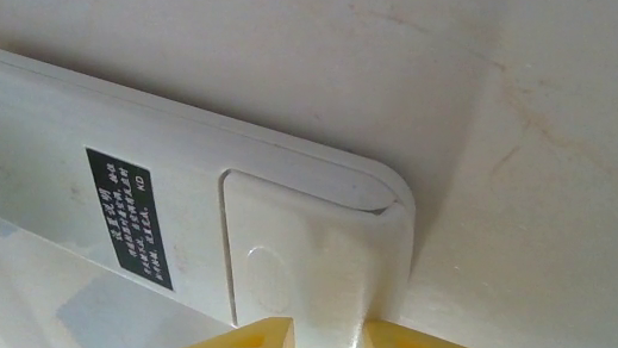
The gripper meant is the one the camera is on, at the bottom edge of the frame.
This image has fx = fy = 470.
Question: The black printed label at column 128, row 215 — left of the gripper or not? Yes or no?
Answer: Yes

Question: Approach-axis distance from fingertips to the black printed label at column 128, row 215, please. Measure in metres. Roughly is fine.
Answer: 0.02

